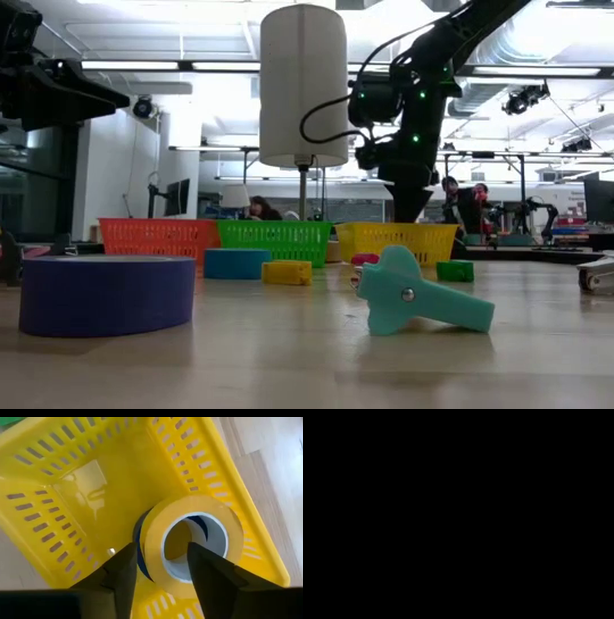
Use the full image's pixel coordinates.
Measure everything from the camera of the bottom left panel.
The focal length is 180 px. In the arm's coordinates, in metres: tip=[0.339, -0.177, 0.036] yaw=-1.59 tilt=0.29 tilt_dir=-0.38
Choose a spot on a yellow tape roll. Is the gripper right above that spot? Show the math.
Yellow tape roll: at (154, 547)
Where the gripper would land: (165, 548)
Gap right in the picture ≈ -0.008 m
Gap up in the picture ≈ 0.003 m
Picture right, in the arm's axes = (cos(yaw), sin(yaw)) = (cos(-1.59), sin(-1.59)) = (-0.019, -1.000)
Picture up, in the arm's axes = (-sin(yaw), cos(yaw)) = (1.000, -0.019)
Move = gap right * picture right + gap up * picture up = -0.008 * (-0.019, -1.000) + 0.003 * (1.000, -0.019) = (0.003, 0.008) m
Goal = tip + move = (0.339, -0.177) + (0.003, 0.008) = (0.342, -0.169) m
Length of the move = sqrt(0.003^2 + 0.008^2) = 0.009 m
Lined up (within 0.02 m)? 0.009 < 0.02, so yes
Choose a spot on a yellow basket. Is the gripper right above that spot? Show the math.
Yellow basket: at (49, 501)
Where the gripper would land: (165, 548)
Gap right in the picture ≈ -0.077 m
Gap up in the picture ≈ 0.028 m
Picture right, in the arm's axes = (cos(yaw), sin(yaw)) = (cos(-1.59), sin(-1.59)) = (-0.019, -1.000)
Picture up, in the arm's axes = (-sin(yaw), cos(yaw)) = (1.000, -0.019)
Move = gap right * picture right + gap up * picture up = -0.077 * (-0.019, -1.000) + 0.028 * (1.000, -0.019) = (0.029, 0.076) m
Goal = tip + move = (0.339, -0.177) + (0.029, 0.076) = (0.368, -0.101) m
Length of the move = sqrt(0.029^2 + 0.076^2) = 0.081 m
Lined up (within 0.02 m)? 0.081 >= 0.02, so no
